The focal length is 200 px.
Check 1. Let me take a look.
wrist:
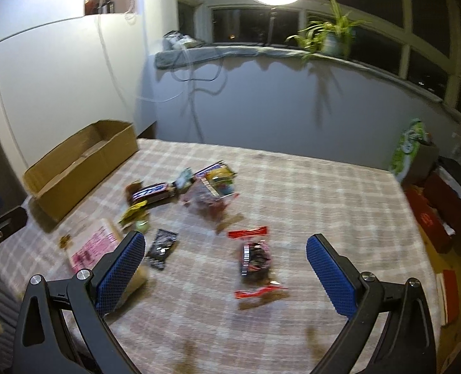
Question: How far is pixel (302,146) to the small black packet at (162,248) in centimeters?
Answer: 71.0 cm

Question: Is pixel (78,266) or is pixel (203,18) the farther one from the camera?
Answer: Pixel (203,18)

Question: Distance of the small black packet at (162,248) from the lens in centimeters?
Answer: 21.7 cm

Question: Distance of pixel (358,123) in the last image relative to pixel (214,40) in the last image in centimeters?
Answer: 118.8 cm

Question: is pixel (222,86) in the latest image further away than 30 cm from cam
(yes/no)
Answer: Yes

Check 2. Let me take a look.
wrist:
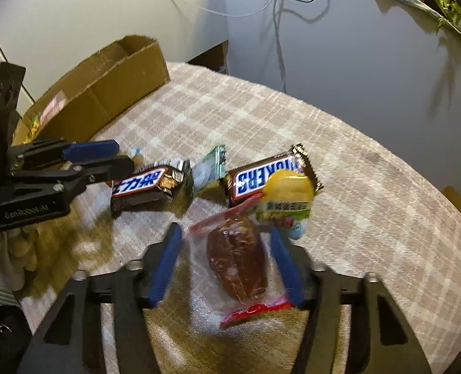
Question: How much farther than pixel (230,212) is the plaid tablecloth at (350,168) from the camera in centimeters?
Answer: 3.7 cm

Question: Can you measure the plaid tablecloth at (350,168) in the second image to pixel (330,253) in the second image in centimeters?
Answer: 7.6 cm

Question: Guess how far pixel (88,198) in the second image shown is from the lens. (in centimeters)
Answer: 15.9 cm

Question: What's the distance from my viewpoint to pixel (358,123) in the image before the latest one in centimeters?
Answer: 63.0 cm

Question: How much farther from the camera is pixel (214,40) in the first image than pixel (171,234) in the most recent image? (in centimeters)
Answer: 107.3 cm

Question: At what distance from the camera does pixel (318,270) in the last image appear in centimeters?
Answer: 7.3 cm

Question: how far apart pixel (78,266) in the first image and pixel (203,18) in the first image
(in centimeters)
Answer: 155.5 cm

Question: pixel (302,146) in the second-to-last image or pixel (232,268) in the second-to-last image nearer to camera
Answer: Pixel (232,268) in the second-to-last image

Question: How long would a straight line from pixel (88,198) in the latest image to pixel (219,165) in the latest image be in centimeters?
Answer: 14.1 cm

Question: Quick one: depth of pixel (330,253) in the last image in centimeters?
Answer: 12.0 cm

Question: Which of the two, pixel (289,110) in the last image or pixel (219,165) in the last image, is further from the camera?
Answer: Pixel (289,110) in the last image

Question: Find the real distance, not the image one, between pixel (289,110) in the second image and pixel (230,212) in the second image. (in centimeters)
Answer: 13.2 cm

